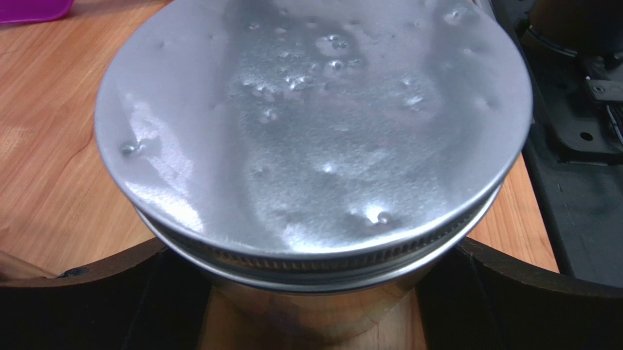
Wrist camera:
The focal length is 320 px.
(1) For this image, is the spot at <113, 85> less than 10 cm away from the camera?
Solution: yes
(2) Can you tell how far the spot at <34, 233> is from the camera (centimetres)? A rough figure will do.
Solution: It's 15 cm away.
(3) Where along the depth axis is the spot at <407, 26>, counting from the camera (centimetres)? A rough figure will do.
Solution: Estimated at 8 cm.
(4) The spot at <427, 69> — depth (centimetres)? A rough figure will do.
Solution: 7 cm or so.
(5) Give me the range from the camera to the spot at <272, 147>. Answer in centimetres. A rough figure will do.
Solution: Roughly 6 cm.
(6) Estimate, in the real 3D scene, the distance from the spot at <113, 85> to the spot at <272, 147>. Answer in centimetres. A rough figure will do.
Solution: They're about 4 cm apart.
